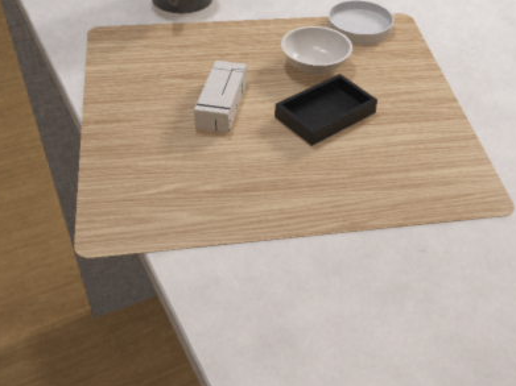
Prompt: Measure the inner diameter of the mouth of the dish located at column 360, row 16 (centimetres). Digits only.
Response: 8

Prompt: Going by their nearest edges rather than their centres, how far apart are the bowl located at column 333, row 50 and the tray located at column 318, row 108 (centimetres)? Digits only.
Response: 1

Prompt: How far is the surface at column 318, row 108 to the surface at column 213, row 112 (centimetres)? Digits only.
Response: 11

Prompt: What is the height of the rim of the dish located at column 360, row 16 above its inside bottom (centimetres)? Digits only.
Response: 1

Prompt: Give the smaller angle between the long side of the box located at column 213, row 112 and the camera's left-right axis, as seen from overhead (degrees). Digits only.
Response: 79

